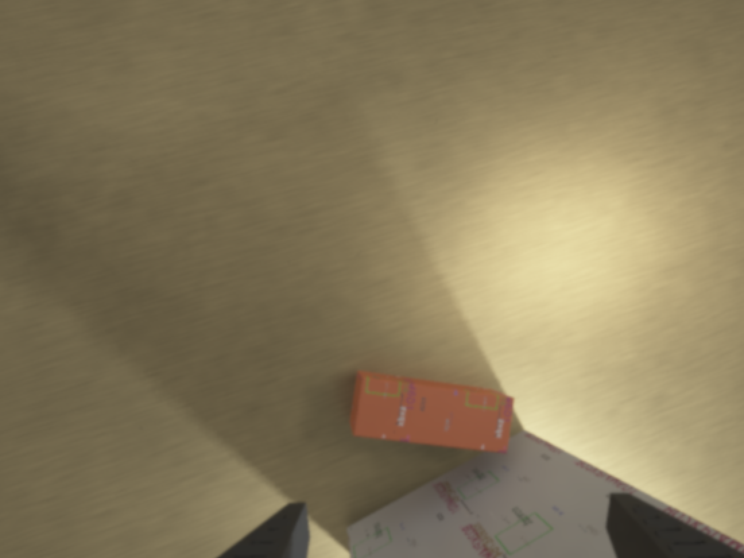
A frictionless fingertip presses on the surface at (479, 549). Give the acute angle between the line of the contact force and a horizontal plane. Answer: 0°.
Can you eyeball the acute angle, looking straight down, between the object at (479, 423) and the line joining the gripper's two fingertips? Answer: 10°.
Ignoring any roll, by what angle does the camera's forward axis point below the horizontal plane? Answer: 83°.
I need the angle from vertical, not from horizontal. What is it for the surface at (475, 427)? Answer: 90°.
